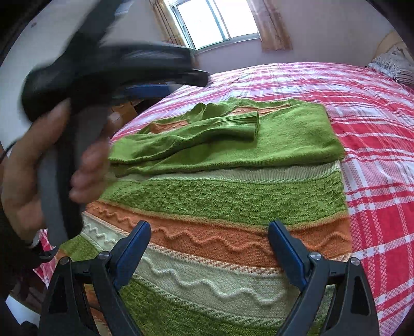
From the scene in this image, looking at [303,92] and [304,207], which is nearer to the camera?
[304,207]

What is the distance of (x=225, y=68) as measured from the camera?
5.697 ft

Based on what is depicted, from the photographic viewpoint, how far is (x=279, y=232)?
88mm

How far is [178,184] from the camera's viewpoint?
0.566ft

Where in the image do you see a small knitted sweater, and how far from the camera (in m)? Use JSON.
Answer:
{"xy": [233, 196], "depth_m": 0.140}

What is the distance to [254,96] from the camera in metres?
0.345

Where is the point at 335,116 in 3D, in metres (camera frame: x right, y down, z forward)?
(0.206, -0.098, 0.182)

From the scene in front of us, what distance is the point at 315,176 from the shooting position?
0.119 m

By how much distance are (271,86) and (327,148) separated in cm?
35.4

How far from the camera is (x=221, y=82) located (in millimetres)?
655

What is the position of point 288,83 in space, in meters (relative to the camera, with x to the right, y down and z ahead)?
(0.246, -0.289, 0.379)

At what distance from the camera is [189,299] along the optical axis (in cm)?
8.3

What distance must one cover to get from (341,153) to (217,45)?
2.228m

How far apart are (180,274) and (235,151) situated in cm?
14.3

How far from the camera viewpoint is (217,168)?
177 mm

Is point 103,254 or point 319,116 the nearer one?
point 103,254

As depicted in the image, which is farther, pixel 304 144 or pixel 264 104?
pixel 264 104
